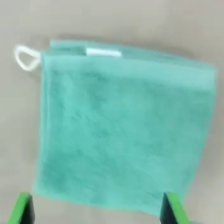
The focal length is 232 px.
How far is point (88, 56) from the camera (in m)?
0.221
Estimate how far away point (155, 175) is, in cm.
25.0
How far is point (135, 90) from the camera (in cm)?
22.5
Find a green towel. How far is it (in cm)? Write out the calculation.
Pixel: (124, 133)
Edges: (40, 116), (205, 140)
Apparent size = √((205 − 40)² + (140 − 116)²) = 167 px
Physical size ≈ 18.7 cm
Distance = focal length × physical size / apparent size = 232 × 18.7 / 167 = 26.0 cm
